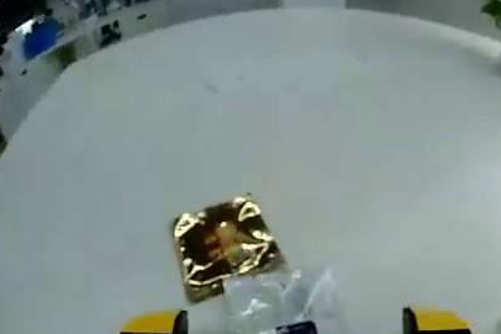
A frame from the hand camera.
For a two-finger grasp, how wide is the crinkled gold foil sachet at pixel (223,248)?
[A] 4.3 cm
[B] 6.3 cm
B
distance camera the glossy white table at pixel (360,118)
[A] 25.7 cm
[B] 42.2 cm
A
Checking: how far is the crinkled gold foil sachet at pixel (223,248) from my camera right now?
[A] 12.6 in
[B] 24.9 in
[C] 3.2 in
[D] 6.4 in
D
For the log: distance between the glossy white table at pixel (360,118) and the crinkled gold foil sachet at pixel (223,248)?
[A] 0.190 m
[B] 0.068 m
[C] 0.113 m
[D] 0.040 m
A
